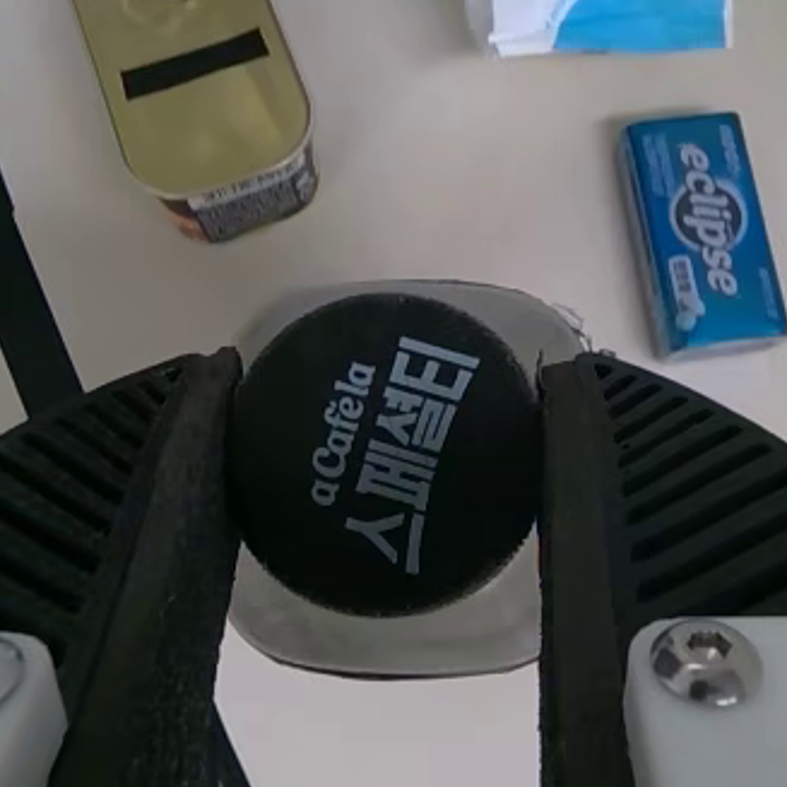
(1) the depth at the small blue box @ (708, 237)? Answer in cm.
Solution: 29.9
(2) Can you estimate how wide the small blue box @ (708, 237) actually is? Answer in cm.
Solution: 4.2
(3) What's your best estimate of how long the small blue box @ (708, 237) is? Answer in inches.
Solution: 3.1
